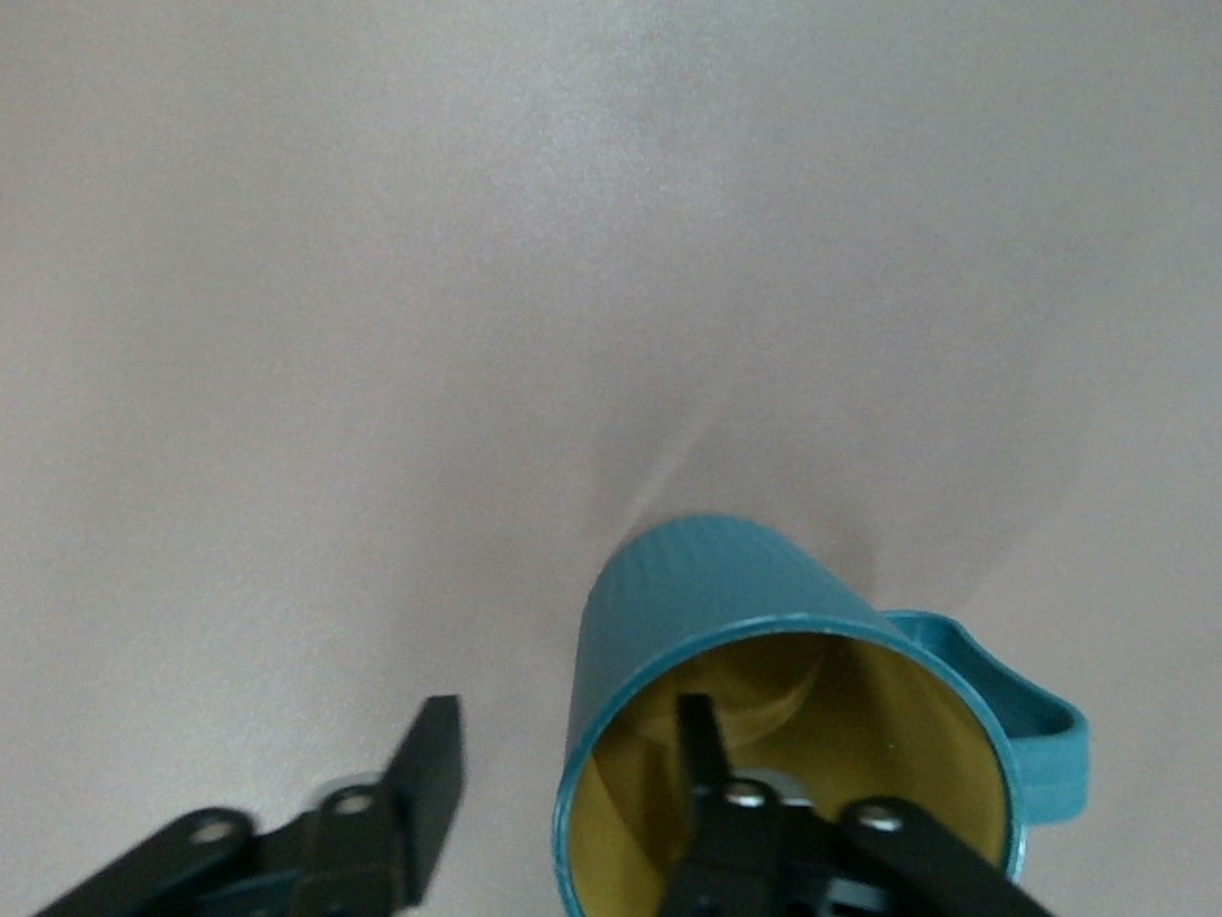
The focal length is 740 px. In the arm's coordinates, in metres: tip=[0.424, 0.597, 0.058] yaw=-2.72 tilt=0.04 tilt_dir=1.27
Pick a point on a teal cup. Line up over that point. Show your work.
Teal cup: pixel (716, 602)
Spot straight below the gripper: (566, 730)
Offset right in the picture ≈ 0.031 m
Offset up in the picture ≈ 0.037 m
Picture right, in the arm's axes = (cos(yaw), sin(yaw)) = (cos(-2.72), sin(-2.72)) = (-0.912, -0.409)
Picture up, in the arm's axes = (-sin(yaw), cos(yaw)) = (0.409, -0.912)
Move = offset right × picture right + offset up × picture up = 0.031 × (-0.912, -0.409) + 0.037 × (0.409, -0.912) = (-0.013, -0.046) m
New position = tip + move = (0.424, 0.597) + (-0.013, -0.046) = (0.411, 0.551) m
Distance to move = √((-0.013)² + (-0.046)²) = 0.048 m
Lined up before moving (within 0.02 m)? 0.048 ≥ 0.02, so no
